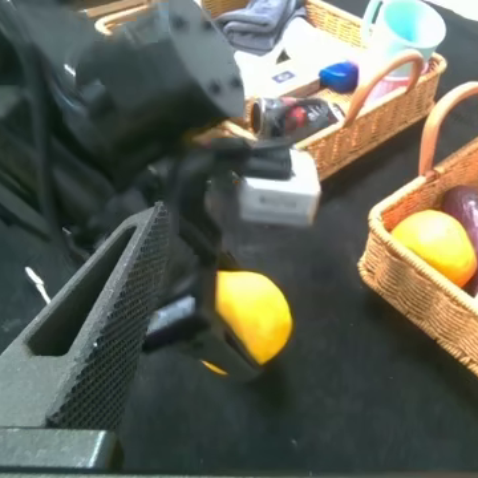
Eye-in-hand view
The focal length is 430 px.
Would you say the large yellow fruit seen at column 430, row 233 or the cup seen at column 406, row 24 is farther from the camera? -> Looks like the cup.
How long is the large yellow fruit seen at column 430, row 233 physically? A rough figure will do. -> Best guess, 7 cm.
